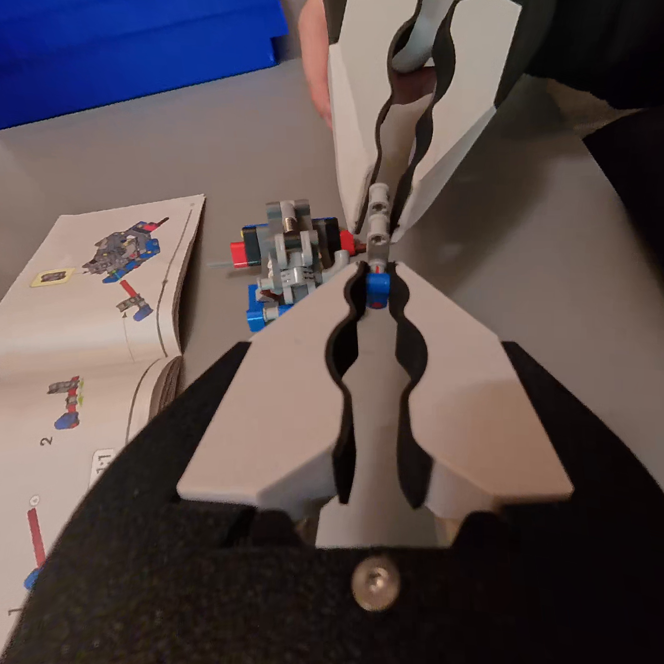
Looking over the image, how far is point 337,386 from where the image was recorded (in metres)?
0.086

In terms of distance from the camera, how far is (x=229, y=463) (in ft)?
0.239

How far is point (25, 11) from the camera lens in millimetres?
309

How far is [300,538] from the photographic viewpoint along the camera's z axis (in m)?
0.061

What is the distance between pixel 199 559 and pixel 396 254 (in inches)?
8.28

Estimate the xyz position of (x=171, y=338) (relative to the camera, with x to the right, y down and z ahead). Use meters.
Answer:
(-0.085, 0.002, 0.233)

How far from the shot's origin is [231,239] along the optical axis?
27.4cm

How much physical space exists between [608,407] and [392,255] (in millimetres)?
143

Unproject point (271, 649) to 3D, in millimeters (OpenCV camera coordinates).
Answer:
(-6, 35, 48)

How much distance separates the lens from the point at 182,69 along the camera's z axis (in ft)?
1.193

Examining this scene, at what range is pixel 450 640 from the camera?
1.81 inches

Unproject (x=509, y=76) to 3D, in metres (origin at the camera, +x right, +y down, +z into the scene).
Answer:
(0.068, -0.097, 0.138)

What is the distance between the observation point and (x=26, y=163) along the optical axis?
0.357 m

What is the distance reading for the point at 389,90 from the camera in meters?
0.136
